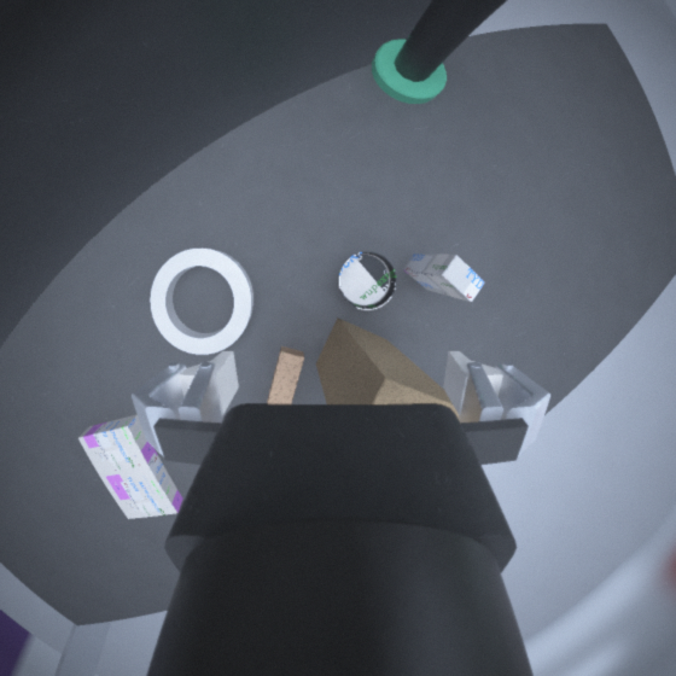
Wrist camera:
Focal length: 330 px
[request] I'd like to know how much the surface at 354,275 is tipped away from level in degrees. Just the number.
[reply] 0
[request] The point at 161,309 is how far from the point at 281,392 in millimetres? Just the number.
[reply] 159
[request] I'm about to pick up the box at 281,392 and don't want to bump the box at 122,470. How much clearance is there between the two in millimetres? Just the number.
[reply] 166
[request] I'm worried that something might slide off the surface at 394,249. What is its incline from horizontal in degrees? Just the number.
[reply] 0
